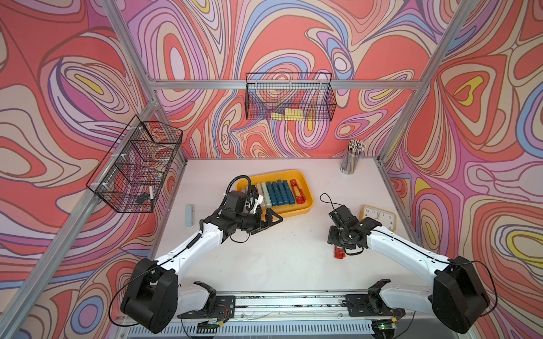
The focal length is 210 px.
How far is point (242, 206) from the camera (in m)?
0.683
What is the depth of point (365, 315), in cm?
73.0
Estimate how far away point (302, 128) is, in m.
1.129
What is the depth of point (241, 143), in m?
1.189
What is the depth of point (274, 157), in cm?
126.5
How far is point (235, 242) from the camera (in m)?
0.715
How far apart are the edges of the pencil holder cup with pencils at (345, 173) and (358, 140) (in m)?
0.199
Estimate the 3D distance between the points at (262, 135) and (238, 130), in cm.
13.4
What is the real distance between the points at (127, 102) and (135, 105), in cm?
5.1
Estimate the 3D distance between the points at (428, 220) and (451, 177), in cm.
22.4
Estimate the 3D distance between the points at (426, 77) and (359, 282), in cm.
90.2
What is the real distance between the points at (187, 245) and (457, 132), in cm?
96.2
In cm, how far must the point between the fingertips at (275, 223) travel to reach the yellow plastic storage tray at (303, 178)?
34.3
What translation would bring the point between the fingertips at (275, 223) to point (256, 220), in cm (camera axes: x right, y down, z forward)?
-6.7, -2.5, -7.3
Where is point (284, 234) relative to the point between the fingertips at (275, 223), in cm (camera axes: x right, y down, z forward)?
4.6, 7.7, 13.3
